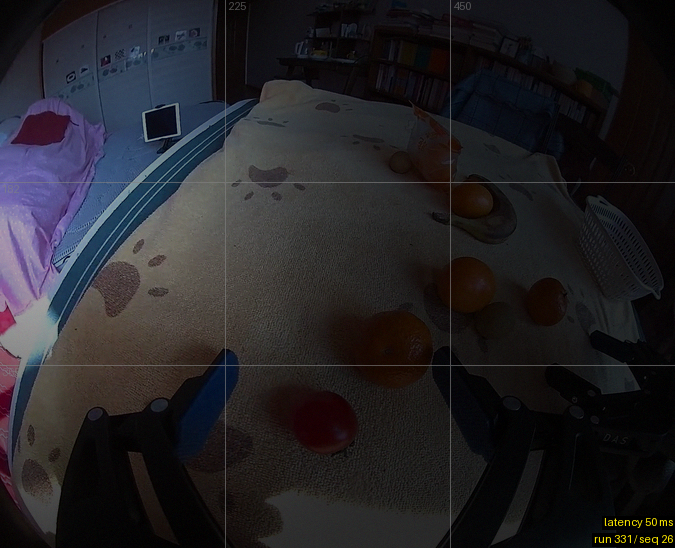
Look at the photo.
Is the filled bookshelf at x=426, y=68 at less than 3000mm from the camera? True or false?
true
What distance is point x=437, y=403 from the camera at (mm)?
126mm, roughly.
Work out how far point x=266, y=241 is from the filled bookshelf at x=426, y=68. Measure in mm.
Best guess: 1855mm.
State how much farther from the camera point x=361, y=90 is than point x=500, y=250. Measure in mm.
1500mm more distance.
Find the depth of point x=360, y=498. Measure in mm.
I'd estimate 91mm.
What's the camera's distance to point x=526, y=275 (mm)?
Close to 203mm.
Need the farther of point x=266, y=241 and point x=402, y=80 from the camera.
Point x=402, y=80 is farther.
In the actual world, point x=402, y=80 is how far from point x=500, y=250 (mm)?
Roughly 1864mm in a straight line.
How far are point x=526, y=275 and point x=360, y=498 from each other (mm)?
It comes to 233mm.
